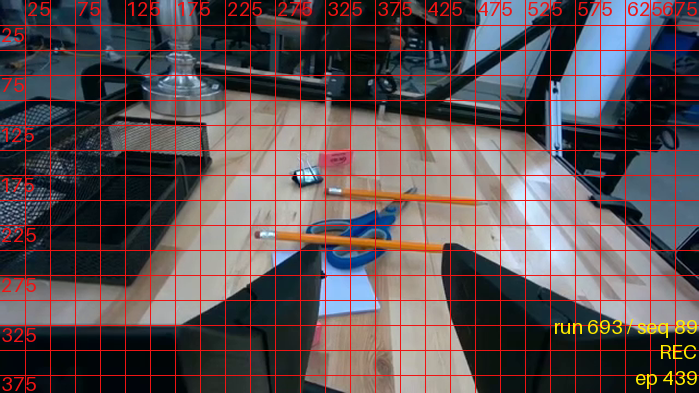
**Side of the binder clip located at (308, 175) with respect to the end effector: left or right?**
left

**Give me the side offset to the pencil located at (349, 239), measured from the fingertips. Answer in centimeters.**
1.2 centimeters left

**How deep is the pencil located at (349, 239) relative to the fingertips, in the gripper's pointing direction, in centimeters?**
roughly 18.7 centimeters

